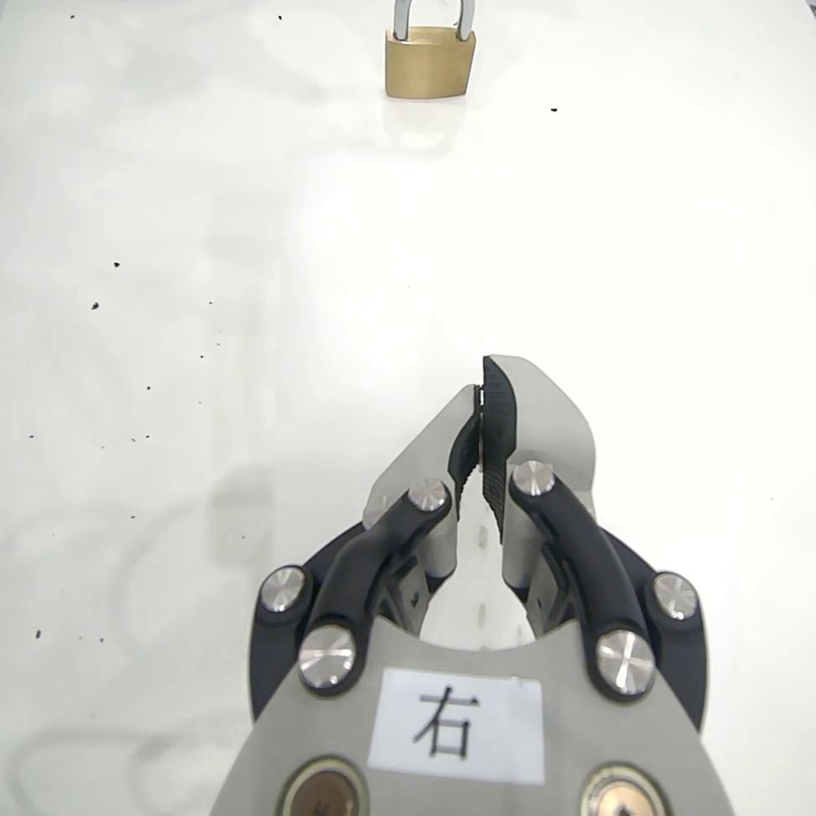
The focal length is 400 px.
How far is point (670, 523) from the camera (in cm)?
19.5
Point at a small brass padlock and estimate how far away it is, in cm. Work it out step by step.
Pixel: (432, 54)
Edge pixels: (387, 31), (473, 31)
Span in pixels = 473 - 387 = 86 px
Actual span ≈ 4.3 cm
Distance from the camera = focal length × actual span / span in pixels = 400 × 4.3 / 86 = 20.0 cm
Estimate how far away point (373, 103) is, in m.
0.215
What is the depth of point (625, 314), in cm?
21.5
